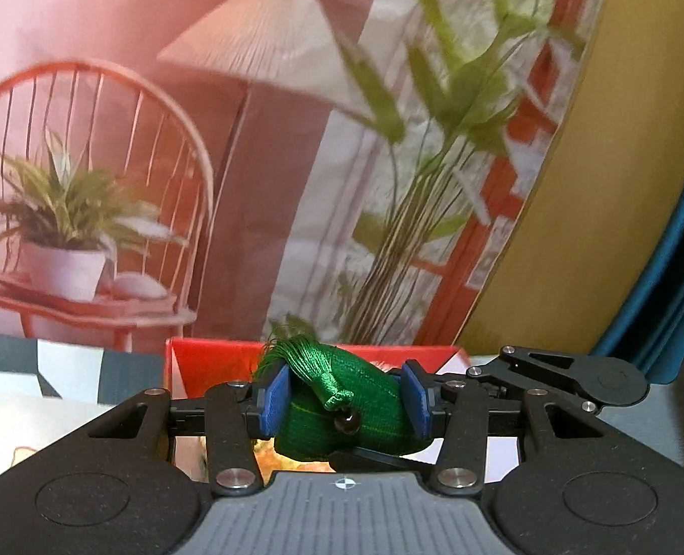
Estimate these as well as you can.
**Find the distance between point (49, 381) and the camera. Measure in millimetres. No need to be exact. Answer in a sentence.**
Point (49, 381) appears at a camera distance of 314 mm.

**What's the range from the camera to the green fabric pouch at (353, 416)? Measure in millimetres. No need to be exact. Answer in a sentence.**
The green fabric pouch at (353, 416) appears at a camera distance of 130 mm.

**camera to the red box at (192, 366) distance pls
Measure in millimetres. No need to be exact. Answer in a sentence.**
The red box at (192, 366) sits 296 mm from the camera.

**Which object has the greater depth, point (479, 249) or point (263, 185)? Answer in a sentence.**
Of point (479, 249) and point (263, 185), the one farther from the camera is point (479, 249).

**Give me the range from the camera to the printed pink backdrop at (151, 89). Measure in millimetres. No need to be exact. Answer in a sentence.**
From where the picture was taken, the printed pink backdrop at (151, 89) is about 356 mm away.

